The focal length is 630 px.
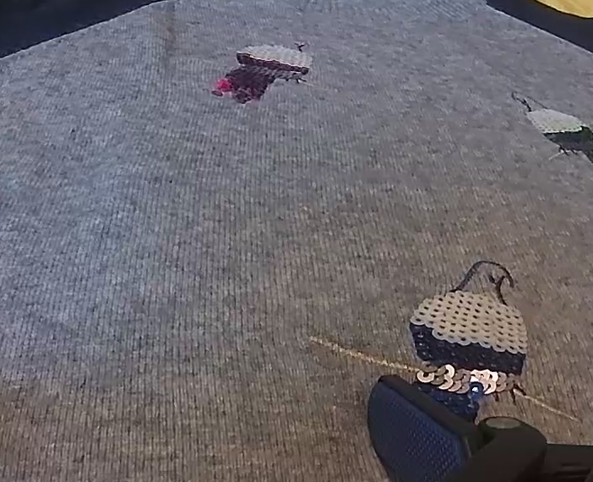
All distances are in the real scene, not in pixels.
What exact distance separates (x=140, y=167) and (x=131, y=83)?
62 mm

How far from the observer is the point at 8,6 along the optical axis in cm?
29.0

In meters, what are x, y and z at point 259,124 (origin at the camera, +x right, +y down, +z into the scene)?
(-0.013, -0.044, 0.239)

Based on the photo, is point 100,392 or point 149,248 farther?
point 149,248

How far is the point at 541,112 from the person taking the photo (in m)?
0.283

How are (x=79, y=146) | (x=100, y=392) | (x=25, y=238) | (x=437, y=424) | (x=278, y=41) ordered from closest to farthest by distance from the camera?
(x=437, y=424), (x=100, y=392), (x=25, y=238), (x=79, y=146), (x=278, y=41)

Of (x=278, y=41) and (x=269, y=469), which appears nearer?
(x=269, y=469)

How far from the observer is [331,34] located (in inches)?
12.80

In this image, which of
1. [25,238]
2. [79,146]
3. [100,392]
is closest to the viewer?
[100,392]

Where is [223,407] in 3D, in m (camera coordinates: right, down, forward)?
(-0.016, 0.038, 0.141)

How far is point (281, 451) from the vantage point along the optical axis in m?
0.135

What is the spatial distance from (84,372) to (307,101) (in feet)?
0.518

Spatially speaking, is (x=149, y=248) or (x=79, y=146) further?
(x=79, y=146)

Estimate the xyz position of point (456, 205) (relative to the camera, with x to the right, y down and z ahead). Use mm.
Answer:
(56, -12, 214)

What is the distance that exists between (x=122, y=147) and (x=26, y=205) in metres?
0.042

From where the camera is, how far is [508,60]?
13.07 inches

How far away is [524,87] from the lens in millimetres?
305

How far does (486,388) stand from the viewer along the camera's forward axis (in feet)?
0.514

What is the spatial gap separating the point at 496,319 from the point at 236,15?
0.228 m

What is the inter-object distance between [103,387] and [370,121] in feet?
0.518

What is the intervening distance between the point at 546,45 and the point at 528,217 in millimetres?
200

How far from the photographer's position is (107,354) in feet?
0.481

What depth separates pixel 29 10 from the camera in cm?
29.1
